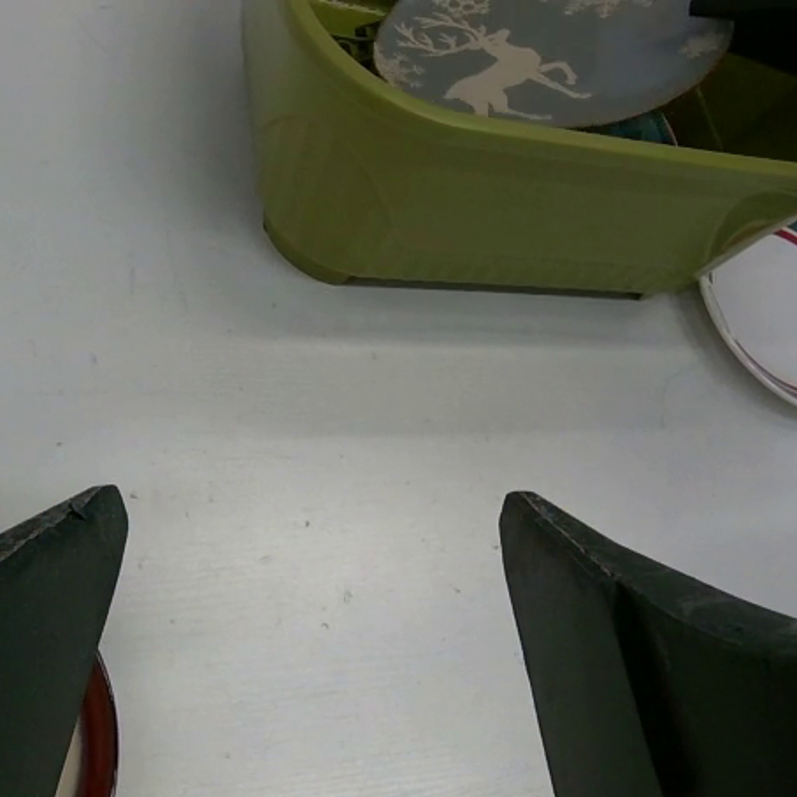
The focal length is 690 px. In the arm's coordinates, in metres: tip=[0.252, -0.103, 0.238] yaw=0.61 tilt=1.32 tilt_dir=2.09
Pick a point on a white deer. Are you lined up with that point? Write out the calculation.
White deer: pixel (481, 92)
Where the gripper would land if it went straight down: (184, 637)
Gap right in the picture ≈ 0.142 m
Gap up in the picture ≈ 0.320 m
Picture right, in the arm's axes = (cos(yaw), sin(yaw)) = (cos(0.61), sin(0.61)) = (0.820, 0.573)
Picture up, in the arm's axes = (-sin(yaw), cos(yaw)) = (-0.573, 0.820)
Move = gap right · picture right + gap up · picture up = 0.142 · (0.820, 0.573) + 0.320 · (-0.573, 0.820) = (-0.067, 0.344) m
Goal = tip + move = (0.252, -0.103) + (-0.067, 0.344) = (0.185, 0.241) m
Length of the move = √((-0.067)² + 0.344²) = 0.350 m
Lined up (within 0.02 m)? 0.350 ≥ 0.02, so no
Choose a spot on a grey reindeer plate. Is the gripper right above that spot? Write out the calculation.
Grey reindeer plate: pixel (560, 62)
Where the gripper would land if it went straight down: (184, 637)
Gap right in the picture ≈ 0.186 m
Gap up in the picture ≈ 0.338 m
Picture right, in the arm's axes = (cos(yaw), sin(yaw)) = (cos(0.61), sin(0.61)) = (0.820, 0.573)
Picture up, in the arm's axes = (-sin(yaw), cos(yaw)) = (-0.573, 0.820)
Move = gap right · picture right + gap up · picture up = 0.186 · (0.820, 0.573) + 0.338 · (-0.573, 0.820) = (-0.041, 0.384) m
Goal = tip + move = (0.252, -0.103) + (-0.041, 0.384) = (0.211, 0.281) m
Length of the move = √((-0.041)² + 0.384²) = 0.386 m
Lined up (within 0.02 m)? 0.386 ≥ 0.02, so no
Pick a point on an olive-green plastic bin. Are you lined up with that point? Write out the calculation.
Olive-green plastic bin: pixel (385, 185)
Where the gripper would land if it went straight down: (184, 637)
Gap right in the picture ≈ 0.065 m
Gap up in the picture ≈ 0.202 m
Picture right, in the arm's axes = (cos(yaw), sin(yaw)) = (cos(0.61), sin(0.61)) = (0.820, 0.573)
Picture up, in the arm's axes = (-sin(yaw), cos(yaw)) = (-0.573, 0.820)
Move = gap right · picture right + gap up · picture up = 0.065 · (0.820, 0.573) + 0.202 · (-0.573, 0.820) = (-0.062, 0.203) m
Goal = tip + move = (0.252, -0.103) + (-0.062, 0.203) = (0.190, 0.100) m
Length of the move = √((-0.062)² + 0.203²) = 0.212 m
Lined up (within 0.02 m)? 0.212 ≥ 0.02, so no
